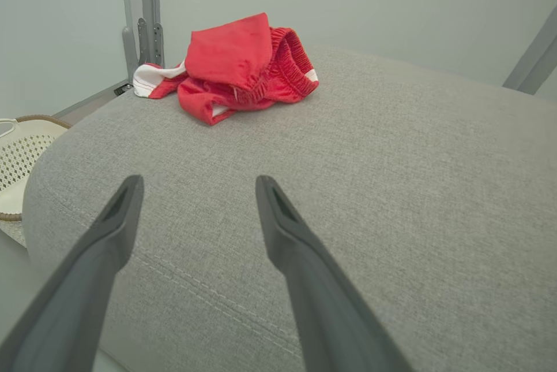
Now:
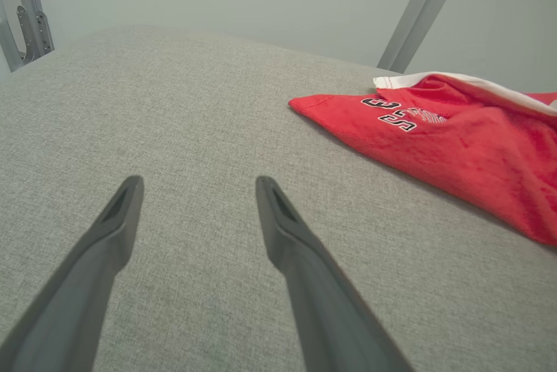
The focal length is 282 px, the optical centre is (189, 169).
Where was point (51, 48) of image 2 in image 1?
[162, 56]
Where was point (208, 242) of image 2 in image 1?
[378, 208]
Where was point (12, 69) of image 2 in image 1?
[129, 71]
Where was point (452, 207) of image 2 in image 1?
out of view
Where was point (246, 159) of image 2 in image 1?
[401, 148]
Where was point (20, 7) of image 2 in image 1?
[141, 19]
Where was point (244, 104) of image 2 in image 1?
[389, 104]
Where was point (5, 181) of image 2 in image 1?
[196, 144]
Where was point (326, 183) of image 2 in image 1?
[482, 176]
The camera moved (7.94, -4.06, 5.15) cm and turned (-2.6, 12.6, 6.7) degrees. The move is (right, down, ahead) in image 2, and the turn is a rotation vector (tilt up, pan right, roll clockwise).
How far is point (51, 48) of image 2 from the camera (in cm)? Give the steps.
Same point in image 1: (162, 56)
Lens distortion: small
With the camera's turn undone = (162, 56) rotated by (2.6, -12.6, -6.7) degrees = (81, 42)
Parallax in x = 81 - 51 = 30 px
Pixels from centre = 81 - 189 = -108 px
Depth = (focal length * move right - pixels from centre * move ahead) / parallax = (282 * 7.94 - (-108) * 5.15) / 30 = (2239.08 - (-556.2)) / 30 = 2795.28 / 30 = 93.2 cm
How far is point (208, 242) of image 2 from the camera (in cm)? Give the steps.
Same point in image 1: (378, 208)
Lens distortion: small
With the camera's turn undone = (378, 208) rotated by (2.6, -12.6, -6.7) degrees = (300, 175)
Parallax in x = 300 - 208 = 92 px
Pixels from centre = 300 - 189 = 111 px
Depth = (focal length * move right - pixels from centre * move ahead) / parallax = (282 * 7.94 - 111 * 5.15) / 92 = (2239.08 - 571.65) / 92 = 1667.43 / 92 = 18.1 cm
